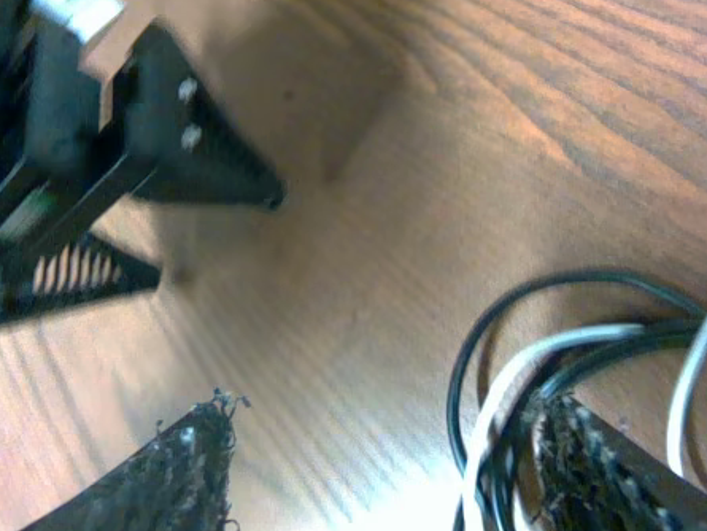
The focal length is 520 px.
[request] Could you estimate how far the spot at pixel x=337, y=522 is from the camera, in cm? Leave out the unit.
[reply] 21.2
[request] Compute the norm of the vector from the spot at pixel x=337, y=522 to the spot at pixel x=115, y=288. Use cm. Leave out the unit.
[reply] 15.1
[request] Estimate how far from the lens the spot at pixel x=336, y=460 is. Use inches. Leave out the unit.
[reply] 8.6
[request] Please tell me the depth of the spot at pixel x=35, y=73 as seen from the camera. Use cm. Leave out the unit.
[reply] 15.5
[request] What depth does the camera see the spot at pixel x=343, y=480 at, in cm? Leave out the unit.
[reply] 21.5
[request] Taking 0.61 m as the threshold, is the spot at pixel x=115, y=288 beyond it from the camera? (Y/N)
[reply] N.
